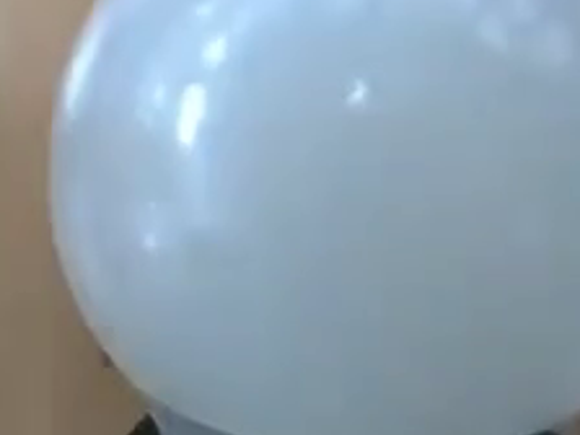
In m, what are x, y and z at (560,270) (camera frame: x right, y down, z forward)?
(0.021, 0.004, 0.066)

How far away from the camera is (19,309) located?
134mm

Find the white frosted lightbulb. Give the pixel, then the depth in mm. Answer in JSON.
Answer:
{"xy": [376, 138], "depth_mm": 65}

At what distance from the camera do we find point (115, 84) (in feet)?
0.233

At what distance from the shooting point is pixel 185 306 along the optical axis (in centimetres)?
6.7

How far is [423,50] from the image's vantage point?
6.6 centimetres

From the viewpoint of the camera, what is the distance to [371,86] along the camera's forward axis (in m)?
0.065

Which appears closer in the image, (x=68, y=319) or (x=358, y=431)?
(x=358, y=431)

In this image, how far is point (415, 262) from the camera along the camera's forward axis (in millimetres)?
65

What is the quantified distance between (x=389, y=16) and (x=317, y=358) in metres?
0.027

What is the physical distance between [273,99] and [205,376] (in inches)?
0.89

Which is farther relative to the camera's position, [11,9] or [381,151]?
[11,9]

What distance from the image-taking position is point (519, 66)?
6.6cm

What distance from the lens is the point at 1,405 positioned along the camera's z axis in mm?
135

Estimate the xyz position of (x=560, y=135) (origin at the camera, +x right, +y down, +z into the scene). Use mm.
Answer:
(21, -6, 67)

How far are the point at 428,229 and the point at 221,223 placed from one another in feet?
0.052
